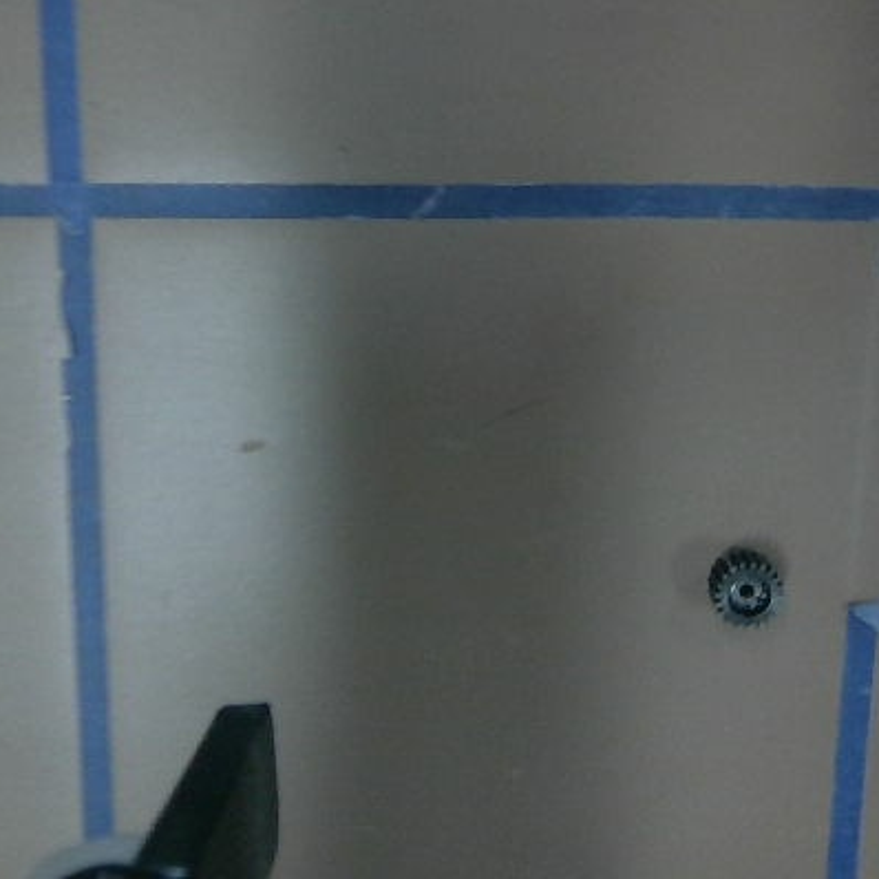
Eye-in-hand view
Is the fingertip distance to the gear shorter than 90 millimeters? (Y/N)
=> N
